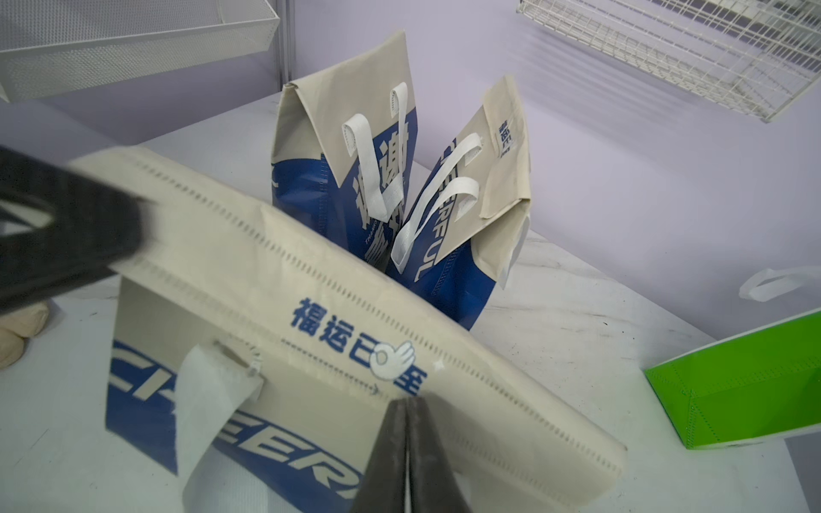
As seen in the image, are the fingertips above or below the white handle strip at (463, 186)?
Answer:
below
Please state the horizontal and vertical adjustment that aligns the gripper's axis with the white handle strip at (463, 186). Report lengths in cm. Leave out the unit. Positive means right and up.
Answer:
+4.4, +2.8
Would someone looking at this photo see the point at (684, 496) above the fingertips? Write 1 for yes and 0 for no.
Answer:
0
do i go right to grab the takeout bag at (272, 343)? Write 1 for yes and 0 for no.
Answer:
0
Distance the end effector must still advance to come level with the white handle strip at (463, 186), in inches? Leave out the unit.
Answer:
6.5
